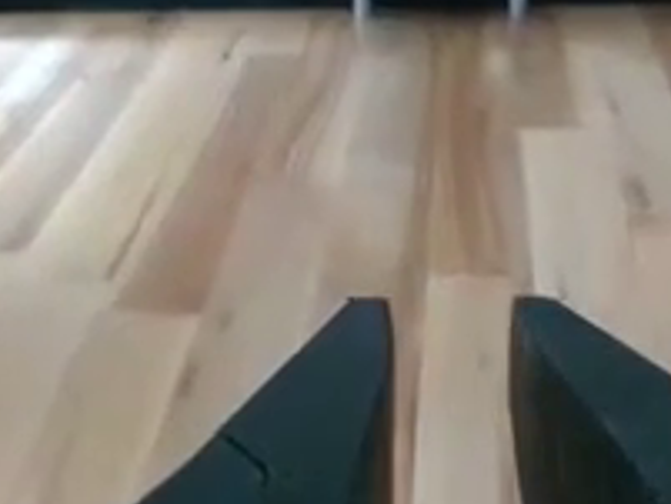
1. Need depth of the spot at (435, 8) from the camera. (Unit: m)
About 0.751m.
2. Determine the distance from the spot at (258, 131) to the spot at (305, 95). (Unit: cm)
About 5.3cm.
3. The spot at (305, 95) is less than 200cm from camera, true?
Yes.
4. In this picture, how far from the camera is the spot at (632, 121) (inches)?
About 22.6in.
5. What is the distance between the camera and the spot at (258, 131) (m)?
About 0.592m.
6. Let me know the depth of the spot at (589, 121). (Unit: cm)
About 57.6cm.
